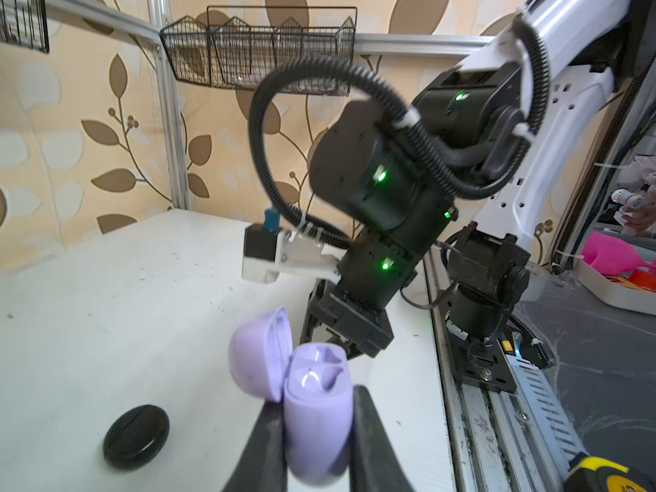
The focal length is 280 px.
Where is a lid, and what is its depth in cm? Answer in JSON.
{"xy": [260, 344], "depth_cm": 7.9}
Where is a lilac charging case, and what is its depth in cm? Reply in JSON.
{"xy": [304, 376], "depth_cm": 8.0}
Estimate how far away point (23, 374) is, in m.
0.30
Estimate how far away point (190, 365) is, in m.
0.33
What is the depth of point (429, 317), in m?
0.45
